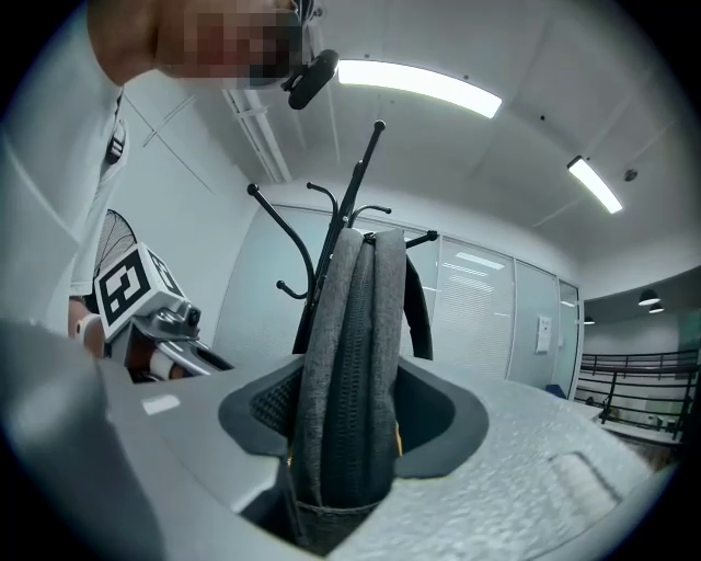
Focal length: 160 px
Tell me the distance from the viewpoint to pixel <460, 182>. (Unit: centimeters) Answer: 169
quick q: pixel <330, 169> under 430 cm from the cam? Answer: yep
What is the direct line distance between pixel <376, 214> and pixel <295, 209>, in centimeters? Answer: 87
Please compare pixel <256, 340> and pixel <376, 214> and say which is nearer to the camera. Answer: pixel <256, 340>
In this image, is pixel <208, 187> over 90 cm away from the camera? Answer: yep
